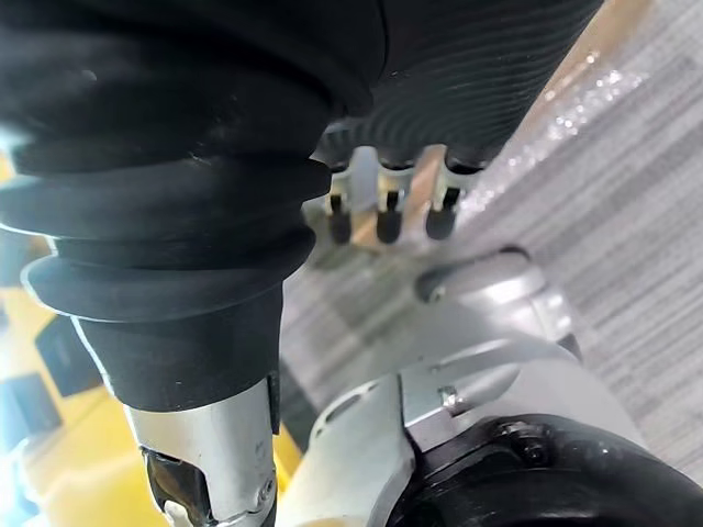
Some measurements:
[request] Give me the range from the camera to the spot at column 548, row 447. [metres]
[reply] Approximately 0.138 metres
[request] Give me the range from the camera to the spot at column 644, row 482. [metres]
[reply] Approximately 0.117 metres
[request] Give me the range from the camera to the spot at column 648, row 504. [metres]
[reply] Approximately 0.110 metres
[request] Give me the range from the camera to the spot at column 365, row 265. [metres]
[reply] Approximately 0.613 metres
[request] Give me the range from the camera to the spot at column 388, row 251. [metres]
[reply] Approximately 0.596 metres
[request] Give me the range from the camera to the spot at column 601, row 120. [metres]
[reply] Approximately 0.496 metres
